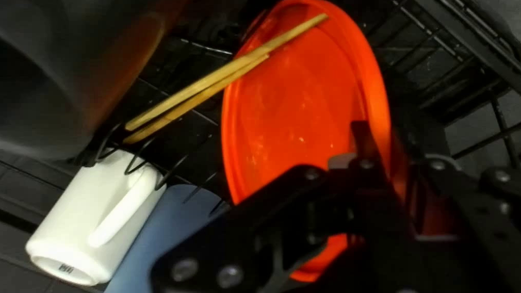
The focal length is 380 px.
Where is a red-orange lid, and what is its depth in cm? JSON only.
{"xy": [297, 97], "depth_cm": 22.7}
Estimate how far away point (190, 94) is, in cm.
26.0
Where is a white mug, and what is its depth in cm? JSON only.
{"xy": [94, 221], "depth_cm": 30.5}
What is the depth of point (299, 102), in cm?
22.6
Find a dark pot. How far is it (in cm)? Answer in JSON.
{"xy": [45, 71], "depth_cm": 9.6}
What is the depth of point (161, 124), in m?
0.308
